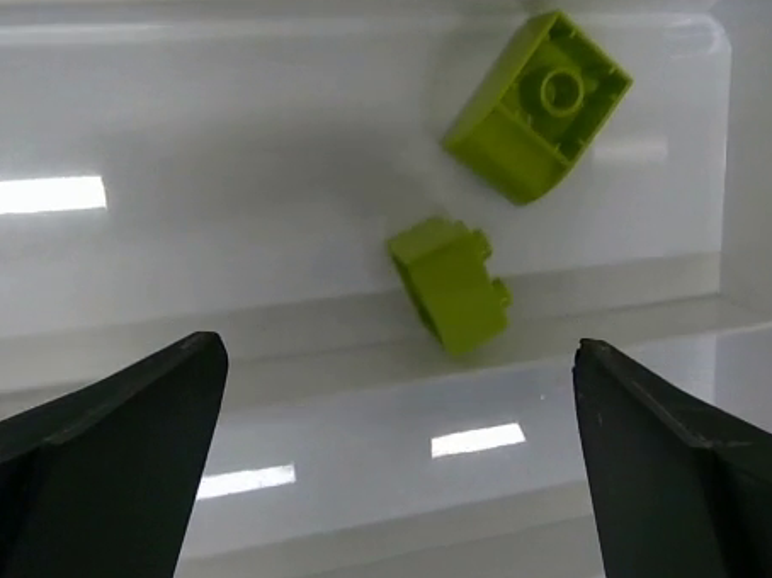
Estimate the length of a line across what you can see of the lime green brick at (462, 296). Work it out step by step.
Actual size ≈ 4.0 cm
Edge pixels: (424, 221), (485, 341)
Apparent size = √((485 − 424)² + (341 − 221)²) = 135 px
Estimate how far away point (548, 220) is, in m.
0.219
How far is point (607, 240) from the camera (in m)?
0.226
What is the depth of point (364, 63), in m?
0.193
